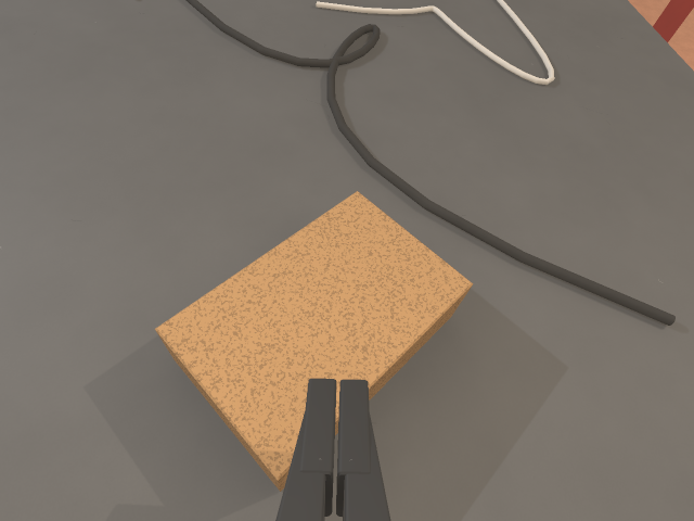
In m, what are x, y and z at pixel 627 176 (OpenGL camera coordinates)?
(0.189, 0.057, -0.288)

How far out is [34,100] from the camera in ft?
0.886

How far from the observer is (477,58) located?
0.353m

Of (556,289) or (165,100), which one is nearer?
(556,289)

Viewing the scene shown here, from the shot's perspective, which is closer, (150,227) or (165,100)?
(150,227)

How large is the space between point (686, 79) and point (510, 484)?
0.388 metres

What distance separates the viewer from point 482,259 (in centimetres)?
23.6

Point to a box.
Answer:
(311, 323)

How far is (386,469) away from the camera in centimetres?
17.1

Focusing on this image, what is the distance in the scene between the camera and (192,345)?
0.515 feet

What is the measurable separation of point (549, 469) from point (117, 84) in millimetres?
334

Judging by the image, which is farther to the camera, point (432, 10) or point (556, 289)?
point (432, 10)

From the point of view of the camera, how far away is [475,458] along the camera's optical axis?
0.177 meters

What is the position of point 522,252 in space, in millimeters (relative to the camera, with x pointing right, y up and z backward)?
(96, 4, -234)

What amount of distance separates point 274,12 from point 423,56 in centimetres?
13.2

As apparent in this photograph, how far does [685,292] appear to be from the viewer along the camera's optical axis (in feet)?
0.779

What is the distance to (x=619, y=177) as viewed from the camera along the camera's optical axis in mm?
287

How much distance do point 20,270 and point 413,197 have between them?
0.205 m
